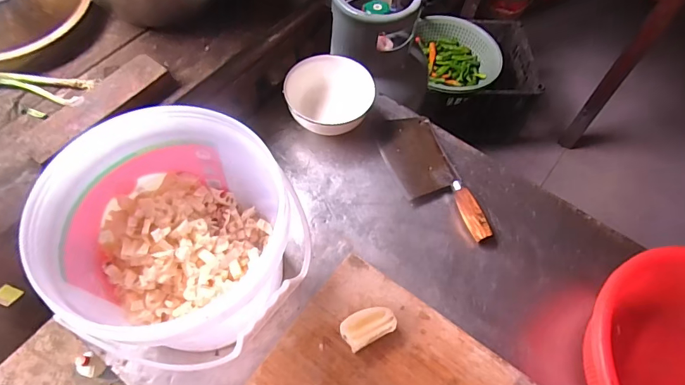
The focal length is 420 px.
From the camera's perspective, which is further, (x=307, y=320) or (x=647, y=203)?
(x=647, y=203)

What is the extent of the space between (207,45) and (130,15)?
0.117 m

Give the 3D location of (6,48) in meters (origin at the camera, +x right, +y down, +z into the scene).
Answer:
(-0.464, -0.199, 0.575)

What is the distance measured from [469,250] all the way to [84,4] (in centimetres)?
68.1

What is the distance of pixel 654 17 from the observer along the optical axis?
41.51 inches

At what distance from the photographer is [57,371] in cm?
112.5

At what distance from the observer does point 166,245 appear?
0.508m

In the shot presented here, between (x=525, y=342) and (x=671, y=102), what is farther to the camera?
(x=671, y=102)

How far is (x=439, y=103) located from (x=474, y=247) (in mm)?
767

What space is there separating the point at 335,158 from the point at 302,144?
64 millimetres

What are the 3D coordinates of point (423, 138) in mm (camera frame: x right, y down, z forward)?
(140, -94, 721)

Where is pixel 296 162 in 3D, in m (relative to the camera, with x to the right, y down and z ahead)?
(-0.076, -0.050, 0.696)

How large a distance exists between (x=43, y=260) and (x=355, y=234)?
38.8 centimetres

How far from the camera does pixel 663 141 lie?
5.241 ft

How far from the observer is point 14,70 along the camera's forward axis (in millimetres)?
581

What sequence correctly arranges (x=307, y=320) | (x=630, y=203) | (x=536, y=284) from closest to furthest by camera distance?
(x=307, y=320)
(x=536, y=284)
(x=630, y=203)

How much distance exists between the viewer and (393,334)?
21.68 inches

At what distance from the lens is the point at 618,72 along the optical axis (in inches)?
47.66

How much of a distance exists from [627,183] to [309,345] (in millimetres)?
1491

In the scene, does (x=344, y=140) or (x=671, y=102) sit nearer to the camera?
(x=344, y=140)

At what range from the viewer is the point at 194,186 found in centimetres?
56.2

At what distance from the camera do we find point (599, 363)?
46.4 cm

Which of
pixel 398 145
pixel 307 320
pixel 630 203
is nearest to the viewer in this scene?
pixel 307 320
